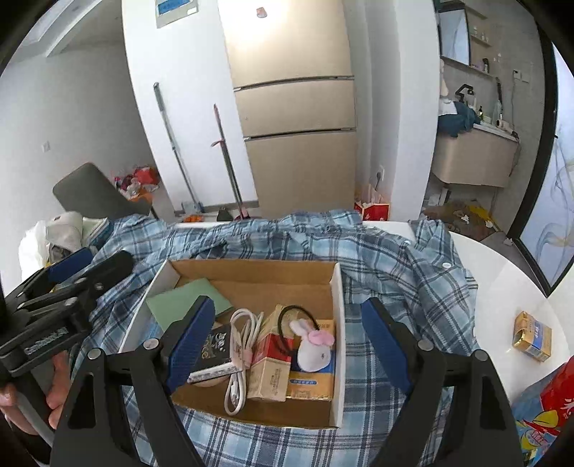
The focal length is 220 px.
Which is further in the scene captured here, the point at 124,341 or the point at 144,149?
the point at 144,149

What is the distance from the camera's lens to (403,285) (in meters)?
0.231

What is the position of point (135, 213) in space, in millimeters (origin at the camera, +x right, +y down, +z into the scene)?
(-876, -155, 1061)

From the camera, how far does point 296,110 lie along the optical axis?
0.839m

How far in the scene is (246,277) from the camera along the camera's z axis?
0.940 feet

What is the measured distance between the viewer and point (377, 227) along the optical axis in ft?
1.167

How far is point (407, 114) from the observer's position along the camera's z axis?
85.0cm

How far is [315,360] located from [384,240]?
7.39 inches

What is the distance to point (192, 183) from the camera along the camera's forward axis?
1658 millimetres

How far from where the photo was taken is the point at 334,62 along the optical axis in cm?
67.6

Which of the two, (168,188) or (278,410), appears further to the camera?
(168,188)

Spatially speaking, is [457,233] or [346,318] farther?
[457,233]

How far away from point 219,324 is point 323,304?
12.6 cm

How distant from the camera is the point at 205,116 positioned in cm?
129.0

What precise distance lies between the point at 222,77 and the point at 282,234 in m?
1.359

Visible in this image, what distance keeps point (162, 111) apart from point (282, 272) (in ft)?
5.351

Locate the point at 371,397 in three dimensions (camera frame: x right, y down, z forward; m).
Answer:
(0.084, 0.156, 0.166)

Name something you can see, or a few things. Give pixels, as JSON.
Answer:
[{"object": "yellow carton", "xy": [533, 336]}]
